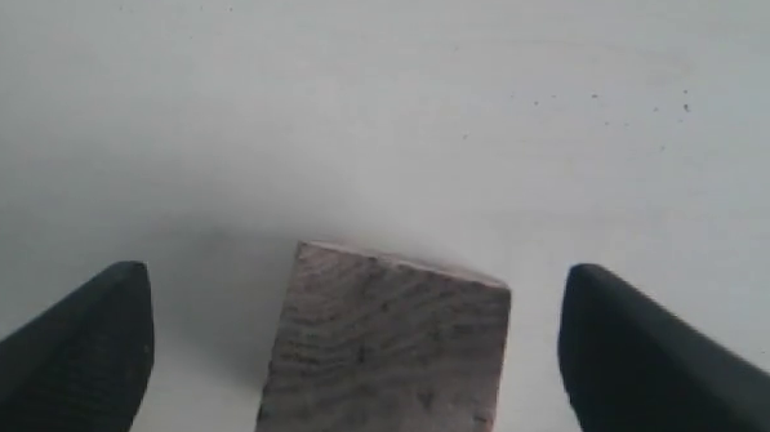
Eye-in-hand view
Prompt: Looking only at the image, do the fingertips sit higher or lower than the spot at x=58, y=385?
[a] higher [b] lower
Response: a

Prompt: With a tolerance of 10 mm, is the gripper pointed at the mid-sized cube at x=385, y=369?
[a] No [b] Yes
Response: a

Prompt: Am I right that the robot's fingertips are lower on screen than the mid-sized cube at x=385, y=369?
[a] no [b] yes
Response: a

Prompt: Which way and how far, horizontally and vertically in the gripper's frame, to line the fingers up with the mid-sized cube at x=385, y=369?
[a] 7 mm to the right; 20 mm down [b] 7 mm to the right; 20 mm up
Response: a

